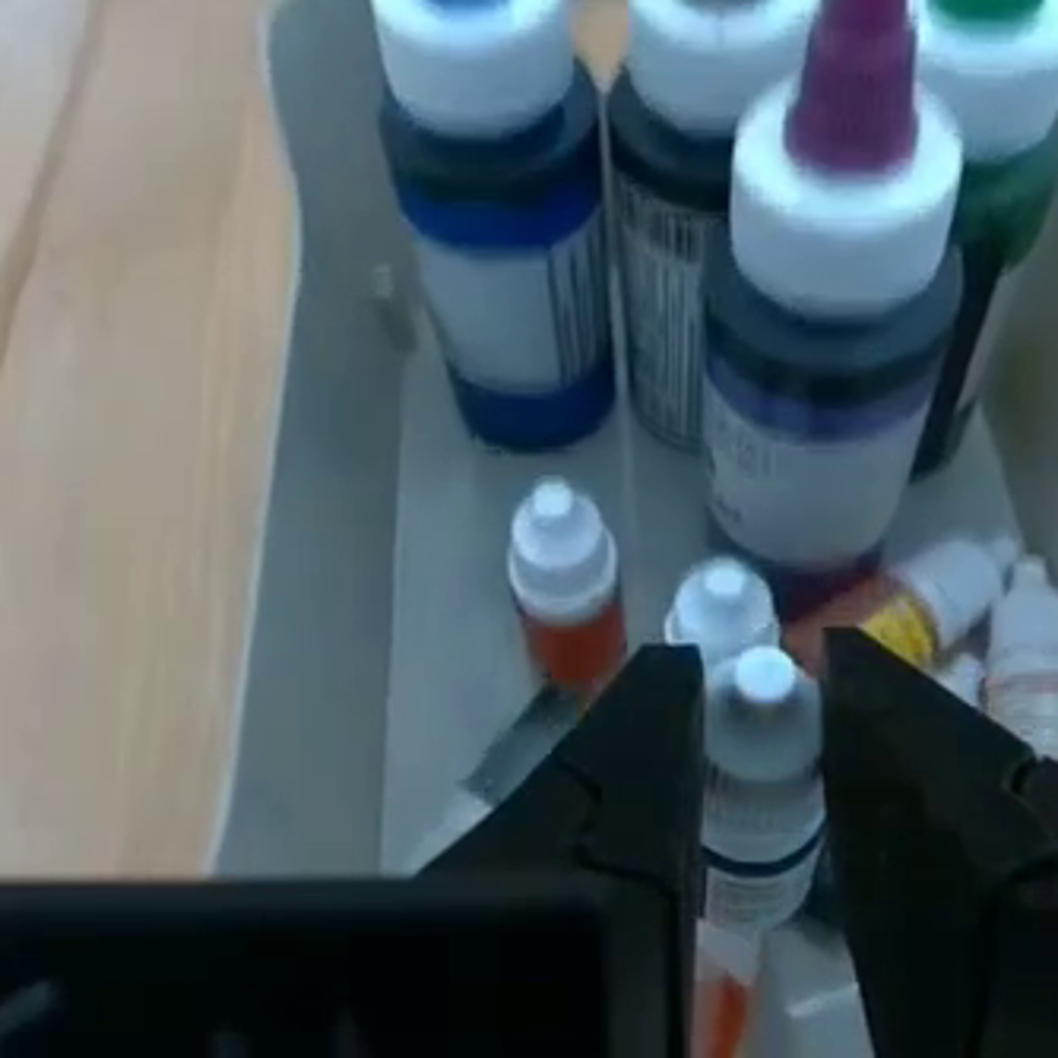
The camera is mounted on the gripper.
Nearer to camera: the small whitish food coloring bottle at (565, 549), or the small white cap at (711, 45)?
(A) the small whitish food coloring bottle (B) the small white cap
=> B
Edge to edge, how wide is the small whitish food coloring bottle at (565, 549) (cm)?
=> 1.7 centimeters
